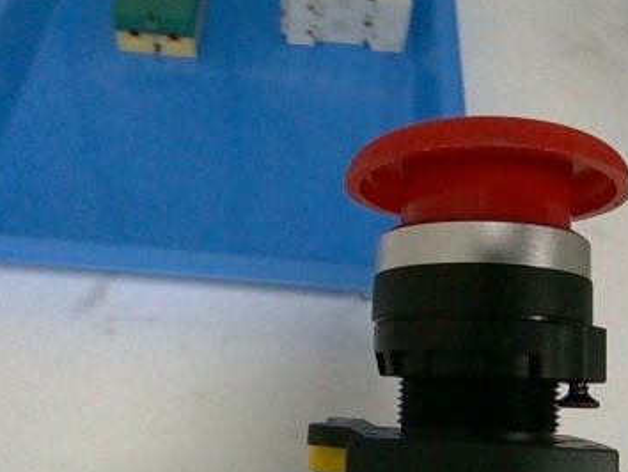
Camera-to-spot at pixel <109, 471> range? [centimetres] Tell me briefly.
Around 28.2 cm.
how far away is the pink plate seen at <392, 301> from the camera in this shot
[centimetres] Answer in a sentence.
I don't see any pink plate in this image.
